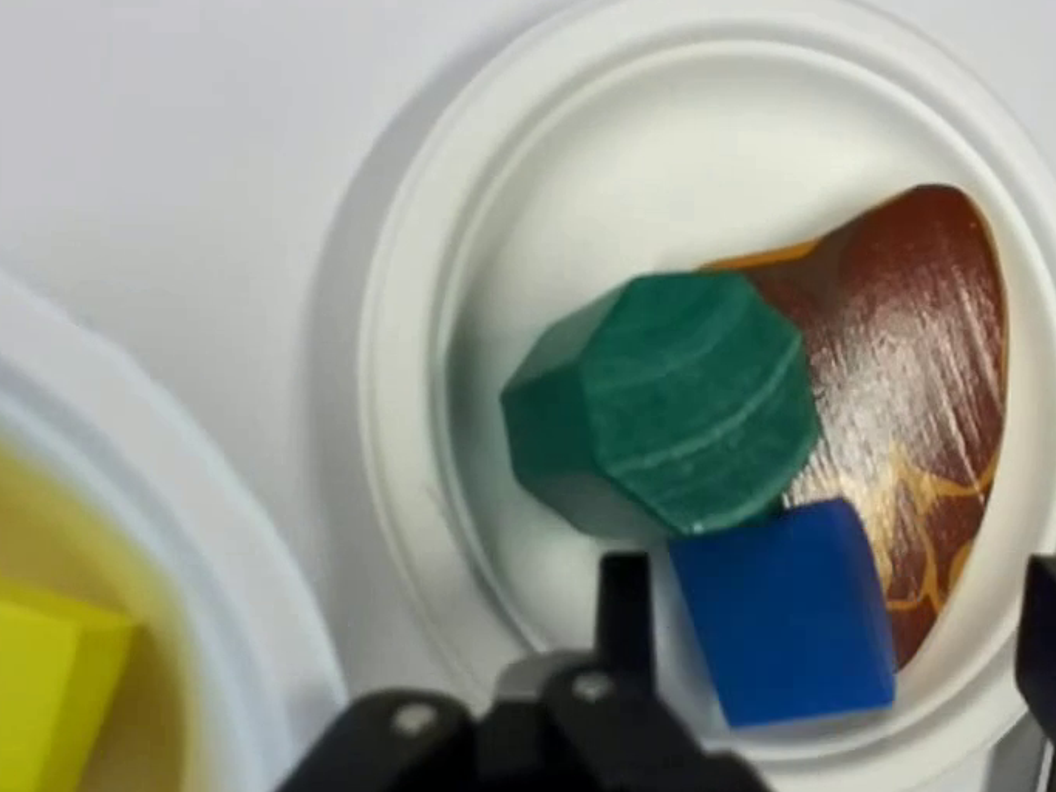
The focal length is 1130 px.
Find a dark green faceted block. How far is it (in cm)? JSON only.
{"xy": [698, 404], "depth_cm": 16.8}
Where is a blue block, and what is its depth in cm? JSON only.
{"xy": [789, 613], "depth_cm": 19.3}
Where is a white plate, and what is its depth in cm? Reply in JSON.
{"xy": [698, 136], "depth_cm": 20.6}
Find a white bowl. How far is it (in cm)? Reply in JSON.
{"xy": [249, 551], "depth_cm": 12.5}
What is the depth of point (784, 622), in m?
0.193
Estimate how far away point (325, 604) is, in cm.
18.3
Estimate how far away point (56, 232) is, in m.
0.169
